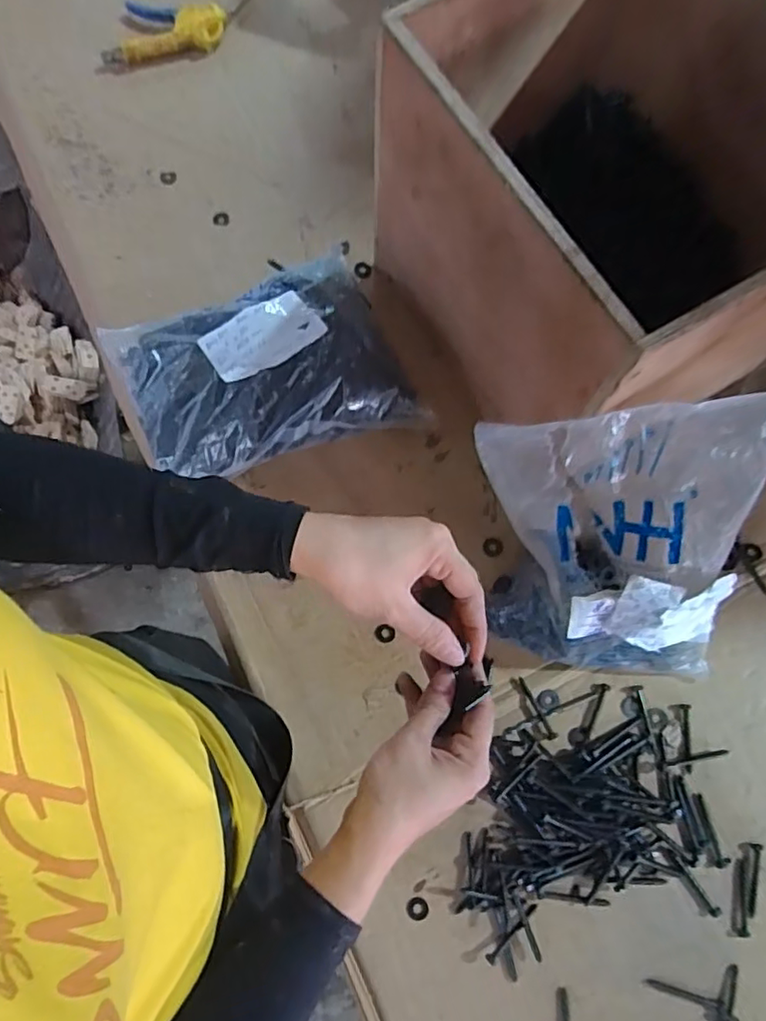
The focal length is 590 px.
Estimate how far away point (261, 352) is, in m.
0.54
